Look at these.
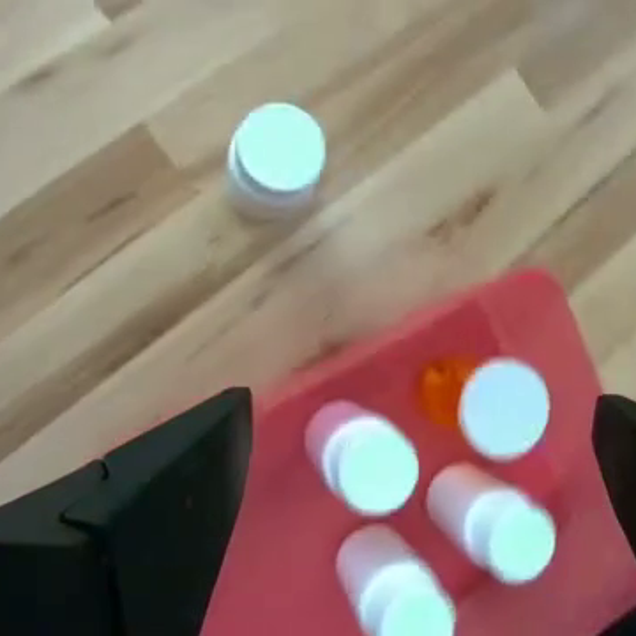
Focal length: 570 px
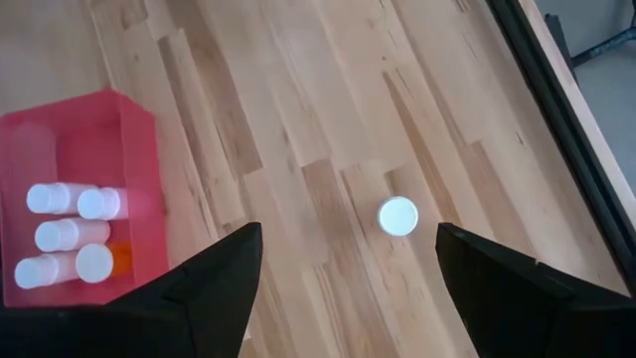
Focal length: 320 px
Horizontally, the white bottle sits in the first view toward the right.
